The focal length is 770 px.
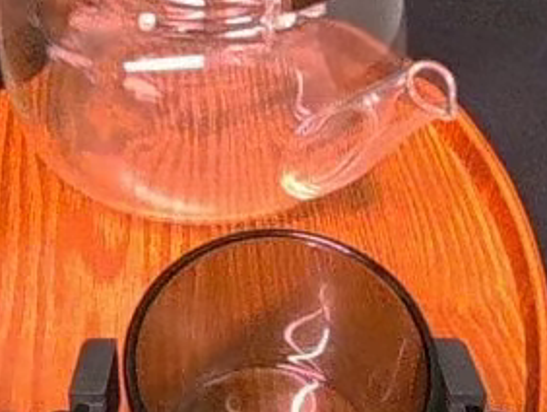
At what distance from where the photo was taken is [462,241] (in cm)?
26.4

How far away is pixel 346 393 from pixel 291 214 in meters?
0.08

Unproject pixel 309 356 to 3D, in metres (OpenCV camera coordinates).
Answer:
(0.009, 0.040, 0.210)

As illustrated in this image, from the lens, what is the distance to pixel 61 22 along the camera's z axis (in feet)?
0.77

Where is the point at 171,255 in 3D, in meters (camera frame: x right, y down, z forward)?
(-0.034, 0.016, 0.256)

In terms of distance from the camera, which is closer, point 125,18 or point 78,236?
point 125,18

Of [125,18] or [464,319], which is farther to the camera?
[464,319]

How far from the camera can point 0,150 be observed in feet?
0.94

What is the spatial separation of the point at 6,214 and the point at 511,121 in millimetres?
199

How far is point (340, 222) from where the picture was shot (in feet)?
0.88

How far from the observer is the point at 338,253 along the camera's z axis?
0.616 ft

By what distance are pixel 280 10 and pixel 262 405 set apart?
107 mm

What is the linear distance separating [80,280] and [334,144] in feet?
0.31

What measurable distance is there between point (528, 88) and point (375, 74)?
0.12m

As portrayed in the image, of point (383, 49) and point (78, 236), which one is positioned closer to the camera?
point (383, 49)

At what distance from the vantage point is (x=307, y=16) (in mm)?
215

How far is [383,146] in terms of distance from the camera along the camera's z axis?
0.712 ft

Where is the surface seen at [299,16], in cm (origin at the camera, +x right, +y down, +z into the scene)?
(0.7, -5.4, 21.4)

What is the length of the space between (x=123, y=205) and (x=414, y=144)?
0.12 meters

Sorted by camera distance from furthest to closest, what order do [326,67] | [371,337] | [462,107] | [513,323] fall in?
1. [462,107]
2. [513,323]
3. [326,67]
4. [371,337]

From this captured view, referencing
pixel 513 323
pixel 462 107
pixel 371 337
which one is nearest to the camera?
pixel 371 337

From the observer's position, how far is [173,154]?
0.23m

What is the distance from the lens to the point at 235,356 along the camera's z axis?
21.0 centimetres
